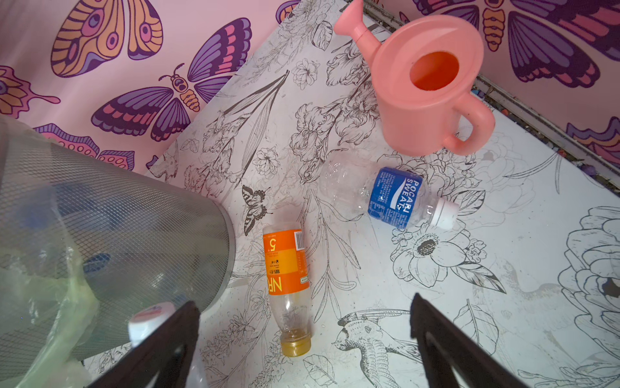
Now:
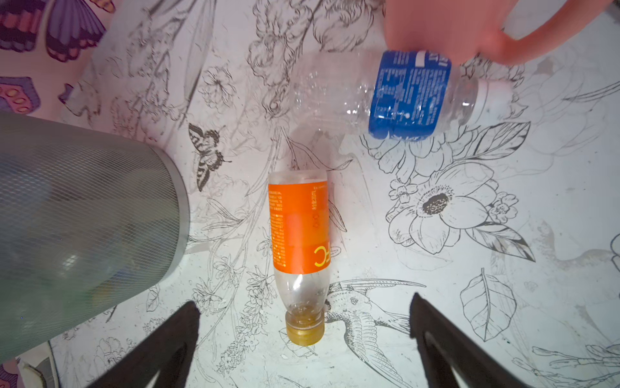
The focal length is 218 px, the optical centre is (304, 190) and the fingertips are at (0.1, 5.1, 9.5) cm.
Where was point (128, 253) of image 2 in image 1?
[192, 278]
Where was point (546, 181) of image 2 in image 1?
[503, 231]
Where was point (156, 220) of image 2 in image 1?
[213, 254]
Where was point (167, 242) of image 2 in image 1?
[216, 276]
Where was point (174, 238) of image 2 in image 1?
[221, 273]
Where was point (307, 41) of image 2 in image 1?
[331, 135]
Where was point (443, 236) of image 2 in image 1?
[435, 273]
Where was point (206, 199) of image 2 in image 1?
[250, 242]
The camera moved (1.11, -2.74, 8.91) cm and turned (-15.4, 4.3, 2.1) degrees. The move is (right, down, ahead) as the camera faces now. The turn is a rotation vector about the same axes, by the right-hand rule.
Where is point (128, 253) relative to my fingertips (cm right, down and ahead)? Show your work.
Same point in image 1: (192, 278)
Lens distortion: small
Without the rotation = (192, 278) rotated by (15.4, -4.3, -2.1) degrees = (182, 221)
Disparity in x = 182 - 128 = 54 px
Pixels from centre = 182 - 304 = -122 px
Depth = (focal length * move right - pixels from centre * move ahead) / disparity = (218 * 1.11 - (-122) * 8.91) / 54 = (241.98 - (-1087.02)) / 54 = 1329 / 54 = 24.6 cm
Right of the camera ≈ -19.9 cm
Down from the camera ≈ 6.7 cm
Offset = (right, down, depth) - fingertips = (-19.9, 6.7, 24.6) - (0.1, 5.1, 9.5) = (-20.0, 1.6, 15.1) cm
If I closed now, would that point be between the fingertips? no
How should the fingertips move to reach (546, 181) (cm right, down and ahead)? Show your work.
Same point in image 1: (503, 231)
Lens distortion: small
Without the rotation = (503, 231) rotated by (15.4, -4.3, -2.1) degrees = (474, 165)
Disparity in x = 474 - 546 = -72 px
Pixels from centre = 474 - 304 = 170 px
Depth = (focal length * move right - pixels from centre * move ahead) / disparity = (218 * 1.11 - 170 * 8.91) / (-72) = (241.98 - 1514.7) / (-72) = -1272.72 / (-72) = 17.7 cm
Right of the camera = (x - centre x) * depth / focal length = (546 - 304) * 17.7 / 218 = 19.6 cm
Down from the camera = (y - centre y) * depth / focal length = (181 - 190) * 17.7 / 218 = -0.7 cm
Offset = (right, down, depth) - fingertips = (19.6, -0.7, 17.7) - (0.1, 5.1, 9.5) = (19.5, -5.8, 8.2) cm
If I closed now, would that point be between the fingertips? no
